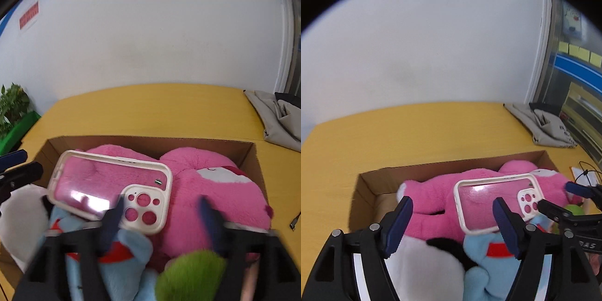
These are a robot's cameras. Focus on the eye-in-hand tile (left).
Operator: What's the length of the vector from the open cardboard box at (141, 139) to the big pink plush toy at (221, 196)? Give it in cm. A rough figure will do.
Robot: ~16 cm
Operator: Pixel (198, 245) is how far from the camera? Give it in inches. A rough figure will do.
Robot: 4 in.
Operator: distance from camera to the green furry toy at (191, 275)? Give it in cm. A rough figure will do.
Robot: Somewhere near 6 cm.
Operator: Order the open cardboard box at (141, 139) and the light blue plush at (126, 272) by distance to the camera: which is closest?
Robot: The light blue plush is closer to the camera.
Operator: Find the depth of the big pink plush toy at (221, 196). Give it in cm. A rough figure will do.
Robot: 12 cm.
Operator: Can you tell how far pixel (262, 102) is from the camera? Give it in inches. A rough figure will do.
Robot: 15 in.
